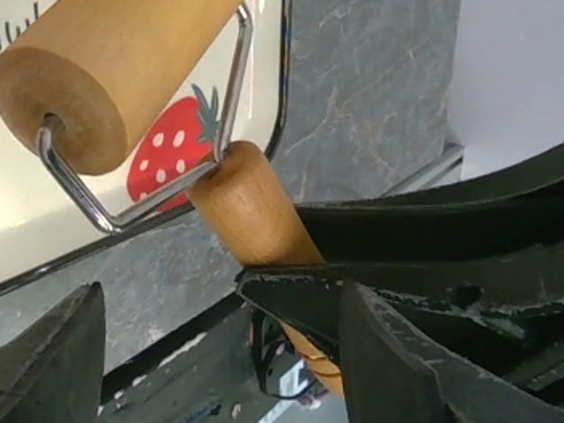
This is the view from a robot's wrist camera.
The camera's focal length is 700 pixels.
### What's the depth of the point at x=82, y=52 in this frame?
16.2cm

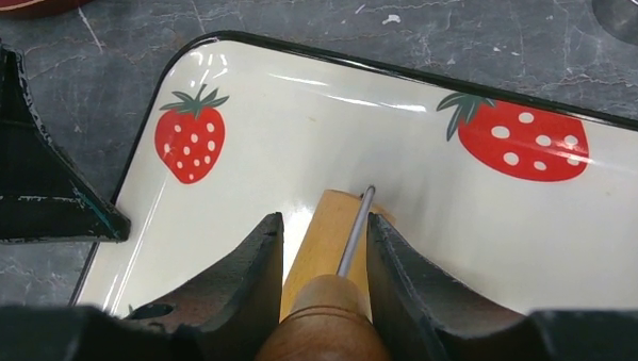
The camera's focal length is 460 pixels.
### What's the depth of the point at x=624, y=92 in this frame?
24.0cm

